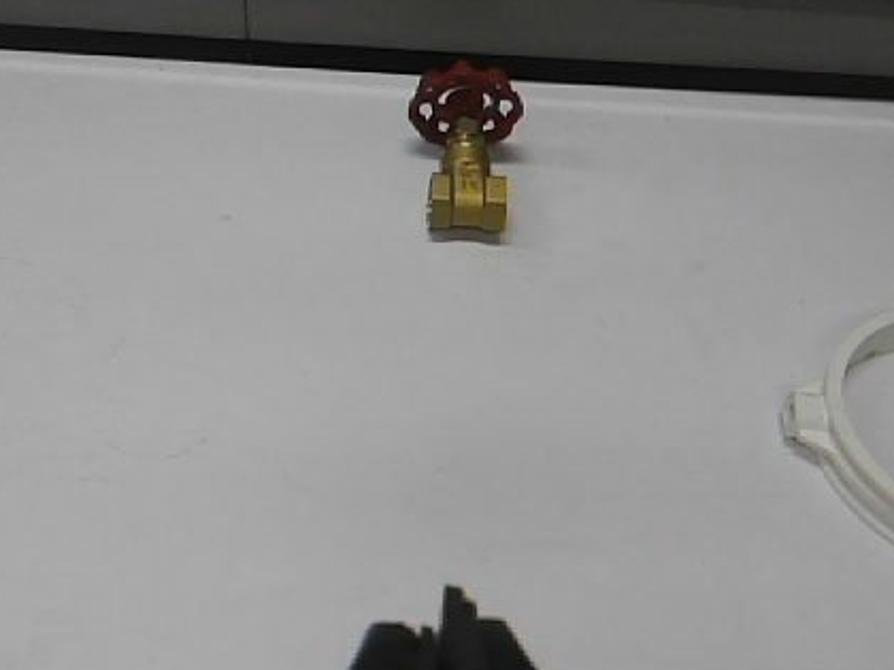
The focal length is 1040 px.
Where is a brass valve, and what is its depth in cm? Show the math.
Pixel: (467, 105)
Opposite edges: (461, 225), (468, 61)
Span in the image = sqrt((468 - 461)^2 + (225 - 61)^2) = 164 px
Physical span ≈ 7.5 cm
Distance from the camera = focal length * physical span / span in the image = 1040 * 7.5 / 164 = 47.6 cm
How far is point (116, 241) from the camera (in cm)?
45.0
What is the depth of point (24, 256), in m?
0.441
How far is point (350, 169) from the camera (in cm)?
49.0
